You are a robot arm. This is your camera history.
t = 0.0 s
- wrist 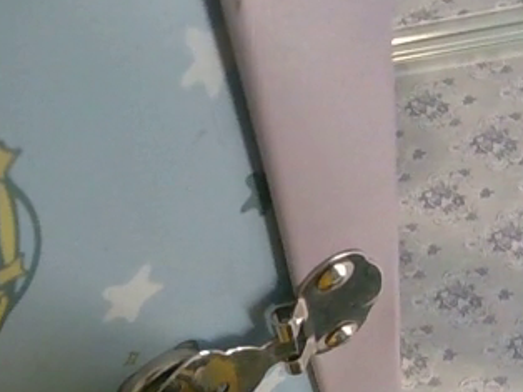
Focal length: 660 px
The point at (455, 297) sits 709 mm from the camera.
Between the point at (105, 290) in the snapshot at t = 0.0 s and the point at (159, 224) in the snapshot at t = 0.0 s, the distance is 8 mm.
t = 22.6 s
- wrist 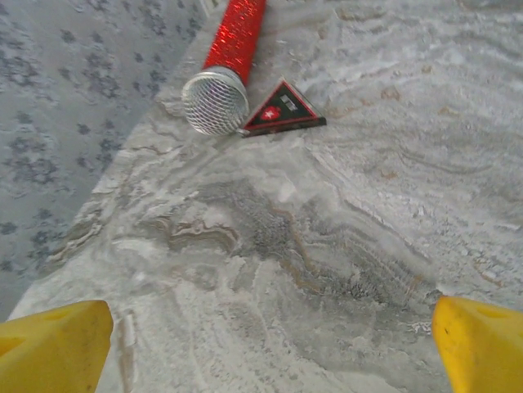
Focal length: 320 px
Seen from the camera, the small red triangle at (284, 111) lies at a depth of 251 mm.
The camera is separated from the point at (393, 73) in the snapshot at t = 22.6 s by 247 mm.
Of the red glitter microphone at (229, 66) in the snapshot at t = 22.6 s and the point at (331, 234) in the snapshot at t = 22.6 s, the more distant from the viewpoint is the red glitter microphone at (229, 66) in the snapshot at t = 22.6 s.
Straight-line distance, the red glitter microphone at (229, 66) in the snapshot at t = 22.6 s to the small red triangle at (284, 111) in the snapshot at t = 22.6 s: 57 mm.
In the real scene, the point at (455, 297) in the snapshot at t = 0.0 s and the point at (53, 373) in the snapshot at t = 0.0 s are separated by 693 mm, point to point.
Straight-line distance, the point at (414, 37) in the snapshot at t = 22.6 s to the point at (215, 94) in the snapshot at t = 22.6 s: 172 mm.
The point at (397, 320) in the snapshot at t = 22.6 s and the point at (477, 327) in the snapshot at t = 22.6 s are 87 mm apart.
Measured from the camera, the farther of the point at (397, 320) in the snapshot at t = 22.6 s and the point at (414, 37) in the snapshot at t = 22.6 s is the point at (414, 37) in the snapshot at t = 22.6 s.
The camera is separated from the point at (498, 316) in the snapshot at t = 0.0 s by 695 mm.
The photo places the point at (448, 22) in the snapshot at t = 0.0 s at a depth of 793 mm.
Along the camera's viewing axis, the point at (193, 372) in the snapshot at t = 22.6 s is 171 mm out.
